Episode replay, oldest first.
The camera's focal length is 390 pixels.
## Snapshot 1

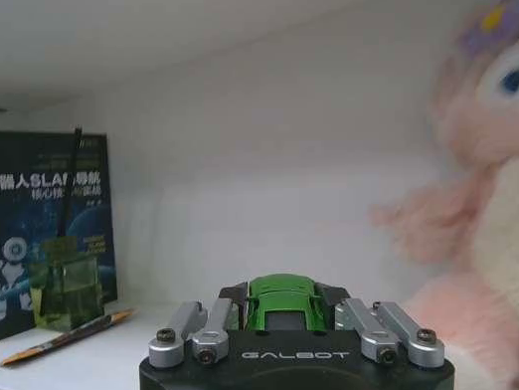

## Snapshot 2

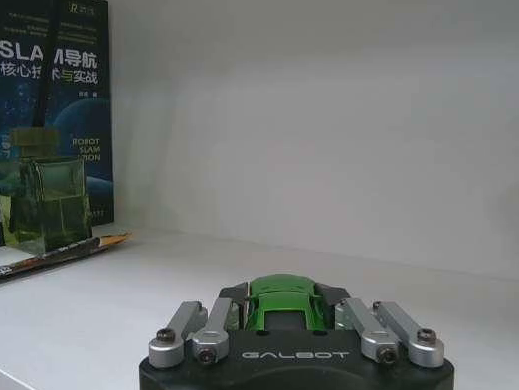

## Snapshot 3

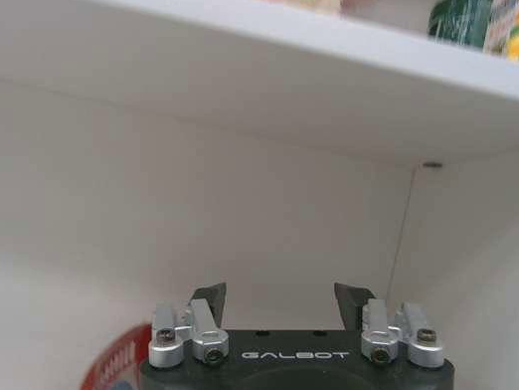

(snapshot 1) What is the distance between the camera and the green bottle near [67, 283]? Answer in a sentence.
By my estimate, the green bottle near [67, 283] is 45.4 cm from the camera.
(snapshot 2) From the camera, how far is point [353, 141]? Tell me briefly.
Looking through the camera, point [353, 141] is about 30.8 cm away.
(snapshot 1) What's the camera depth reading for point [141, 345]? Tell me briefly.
In camera coordinates, point [141, 345] has a depth of 39.5 cm.
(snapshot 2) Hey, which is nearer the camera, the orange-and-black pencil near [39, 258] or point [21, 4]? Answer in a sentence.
Between the orange-and-black pencil near [39, 258] and point [21, 4], the one closer to the camera is the orange-and-black pencil near [39, 258].
